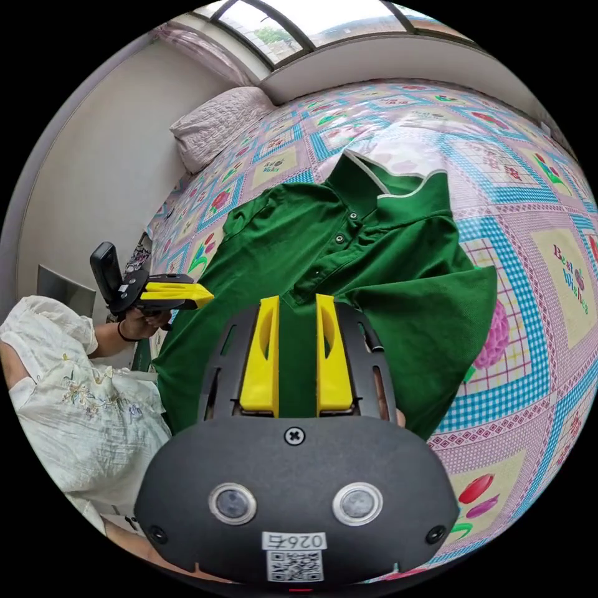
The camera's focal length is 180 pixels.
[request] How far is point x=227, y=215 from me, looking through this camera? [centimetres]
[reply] 50
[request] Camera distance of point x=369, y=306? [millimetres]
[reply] 179
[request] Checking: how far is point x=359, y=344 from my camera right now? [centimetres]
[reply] 8
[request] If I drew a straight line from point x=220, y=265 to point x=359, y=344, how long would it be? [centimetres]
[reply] 39
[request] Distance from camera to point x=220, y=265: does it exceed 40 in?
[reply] No.
